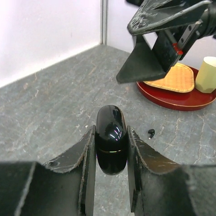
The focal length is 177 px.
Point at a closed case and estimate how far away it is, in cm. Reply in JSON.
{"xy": [111, 140], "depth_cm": 11.8}
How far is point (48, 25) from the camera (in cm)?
68.6
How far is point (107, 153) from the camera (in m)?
0.121
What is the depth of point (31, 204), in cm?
3.8
